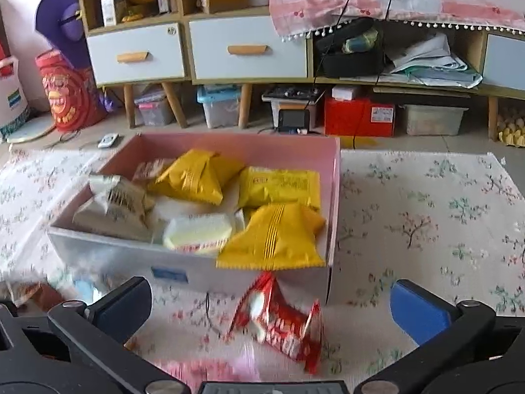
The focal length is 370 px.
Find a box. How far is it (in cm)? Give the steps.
Location: (360, 116)
Endpoints: (325, 116), (394, 118)
Size in the image = sqrt((394 - 325)**2 + (118 - 116)**2) = 69 px
True size ~ 22.3 cm
Depth = focal length * true size / size in the image = 370 * 22.3 / 69 = 119.6 cm
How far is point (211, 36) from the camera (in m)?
1.05
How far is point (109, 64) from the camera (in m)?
1.14
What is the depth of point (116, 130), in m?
1.33
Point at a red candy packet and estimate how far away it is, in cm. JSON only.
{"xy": [274, 323], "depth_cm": 23.1}
